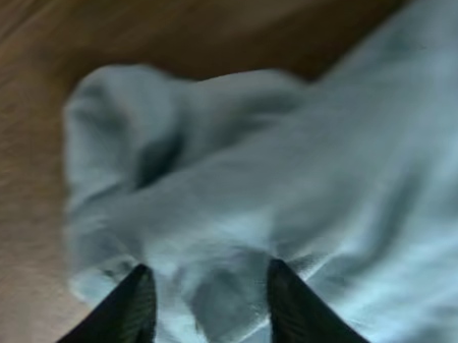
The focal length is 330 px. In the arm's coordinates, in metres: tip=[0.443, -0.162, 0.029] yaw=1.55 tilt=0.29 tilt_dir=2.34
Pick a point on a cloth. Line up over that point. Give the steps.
Cloth: pixel (187, 143)
Spot straight below the gripper: (193, 223)
Error right in the picture ≈ -0.003 m
Error up in the picture ≈ 0.035 m
Picture right, in the arm's axes = (cos(yaw), sin(yaw)) = (cos(1.55), sin(1.55)) = (0.021, 1.000)
Picture up, in the arm's axes = (-sin(yaw), cos(yaw)) = (-1.000, 0.021)
Move = error right * picture right + error up * picture up = -0.003 * (0.021, 1.000) + 0.035 * (-1.000, 0.021) = (-0.035, -0.002) m
Target = tip + move = (0.443, -0.162) + (-0.035, -0.002) = (0.408, -0.164) m
Distance to move = sqrt((-0.035)^2 + (-0.002)^2) = 0.035 m
Lined up already (within 0.02 m)? 0.035 >= 0.02, so no
